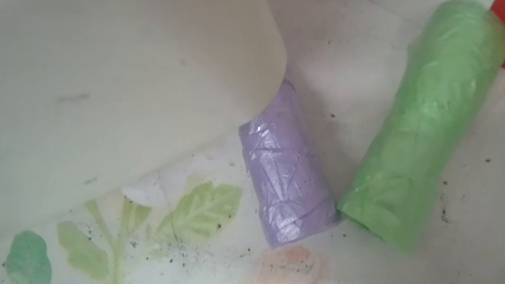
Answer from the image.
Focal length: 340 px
> The lilac roll at (297, 206) stays put; if you carried the green roll at (457, 54) there, would you move it right or left across the image?
left
> I need to know whether the green roll at (457, 54) is too wide for fingers that open to 44 mm. Is it?
no
> in the photo, does the green roll at (457, 54) have to go down or up to get to the lilac roll at (297, 206)?
down
